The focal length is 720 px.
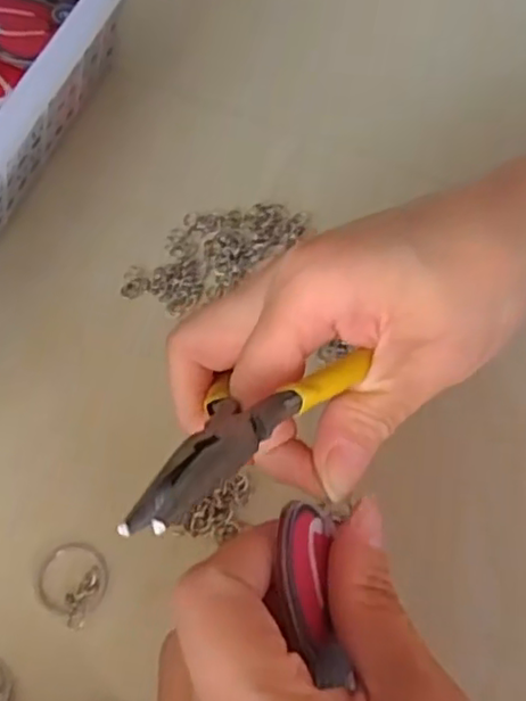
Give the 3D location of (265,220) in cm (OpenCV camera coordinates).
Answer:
(0.0, -6.3, 33.5)

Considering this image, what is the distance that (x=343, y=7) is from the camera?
2.197 ft

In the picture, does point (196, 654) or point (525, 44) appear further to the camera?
point (525, 44)

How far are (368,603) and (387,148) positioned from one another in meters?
0.709

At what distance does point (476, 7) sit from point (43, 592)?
67.2 cm

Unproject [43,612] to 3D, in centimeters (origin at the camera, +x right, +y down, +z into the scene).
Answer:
(-7.5, 8.7, 24.7)

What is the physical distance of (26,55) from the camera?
0.944 feet

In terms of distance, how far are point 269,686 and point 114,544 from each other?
12.4 cm

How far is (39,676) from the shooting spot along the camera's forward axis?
0.780 feet

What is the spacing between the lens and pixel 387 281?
0.199 m

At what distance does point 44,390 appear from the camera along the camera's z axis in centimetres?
28.8

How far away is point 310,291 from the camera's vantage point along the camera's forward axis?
0.650ft

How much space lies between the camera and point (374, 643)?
0.179m

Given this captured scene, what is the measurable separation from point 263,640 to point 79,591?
11.5 cm

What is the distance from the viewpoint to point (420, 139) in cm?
81.3

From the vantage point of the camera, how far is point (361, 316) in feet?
0.671

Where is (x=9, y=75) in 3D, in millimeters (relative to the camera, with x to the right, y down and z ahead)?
(-109, -118, 288)

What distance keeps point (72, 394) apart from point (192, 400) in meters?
0.084

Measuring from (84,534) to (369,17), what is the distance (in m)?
0.602
